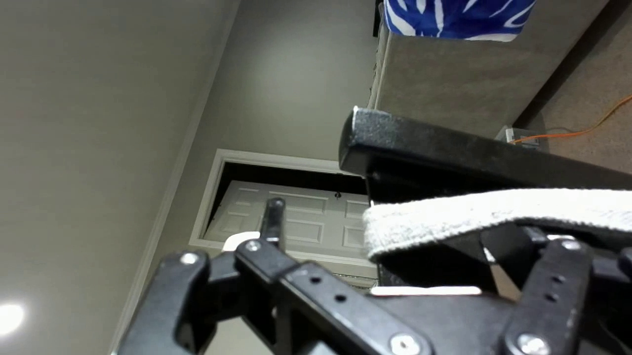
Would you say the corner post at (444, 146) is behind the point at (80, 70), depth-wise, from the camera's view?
No.
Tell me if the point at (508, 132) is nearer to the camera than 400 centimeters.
Yes.
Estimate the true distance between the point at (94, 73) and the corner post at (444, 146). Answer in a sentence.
The Euclidean distance from the point at (94, 73) to the corner post at (444, 146) measures 2553 millimeters.
